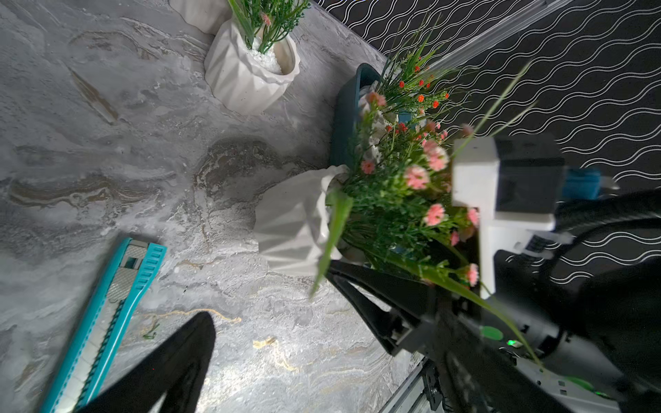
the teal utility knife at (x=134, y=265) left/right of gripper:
left
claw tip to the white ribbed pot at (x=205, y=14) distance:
14 inches
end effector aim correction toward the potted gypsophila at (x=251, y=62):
3 inches left, then 4 inches up
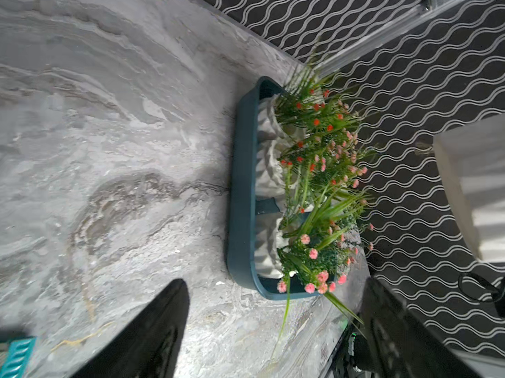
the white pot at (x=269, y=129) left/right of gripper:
left
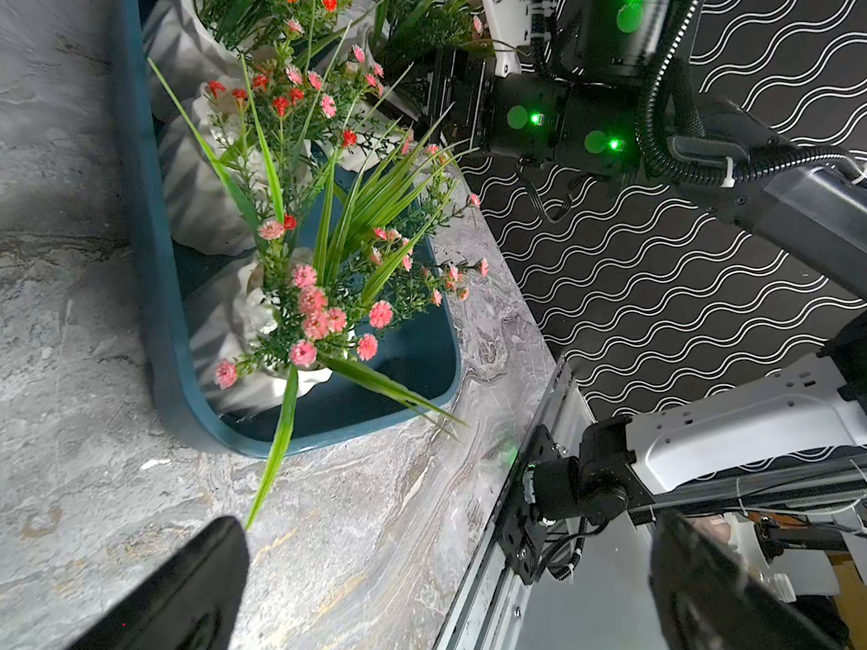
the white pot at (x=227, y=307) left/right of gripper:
left
